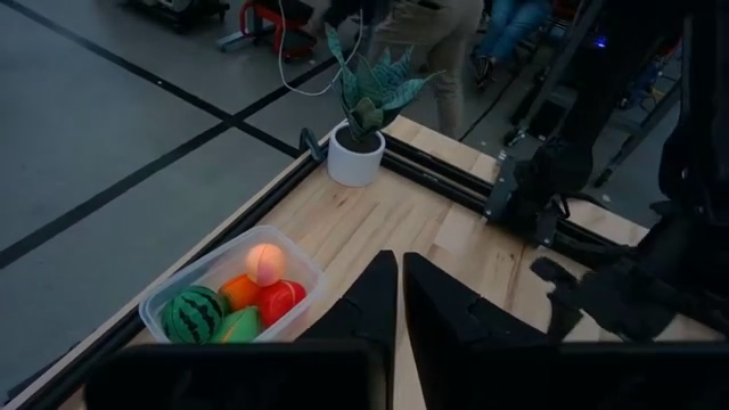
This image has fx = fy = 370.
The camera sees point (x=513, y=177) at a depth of 72 centimetres.
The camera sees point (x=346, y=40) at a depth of 314 centimetres.
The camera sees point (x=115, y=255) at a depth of 142 centimetres.
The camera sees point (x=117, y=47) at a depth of 249 centimetres.
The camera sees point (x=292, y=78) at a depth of 264 centimetres.
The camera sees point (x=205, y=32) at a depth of 286 centimetres.
